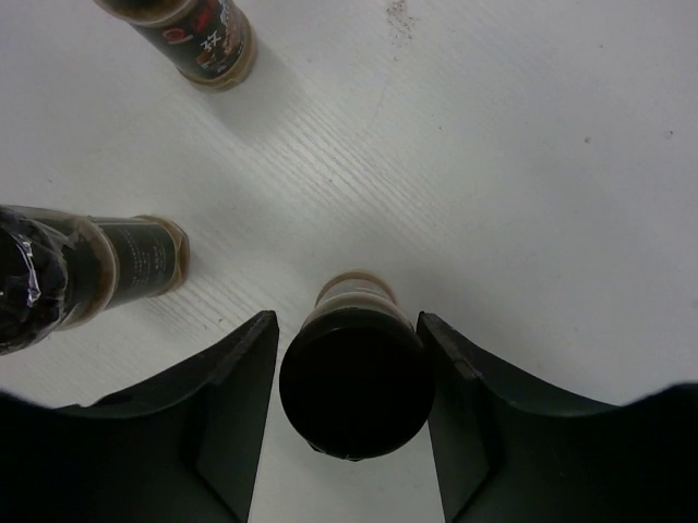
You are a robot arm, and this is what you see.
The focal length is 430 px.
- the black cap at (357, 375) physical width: 3.8 centimeters
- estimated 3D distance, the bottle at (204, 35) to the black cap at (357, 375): 13.5 centimeters
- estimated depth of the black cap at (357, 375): 10.7 centimeters
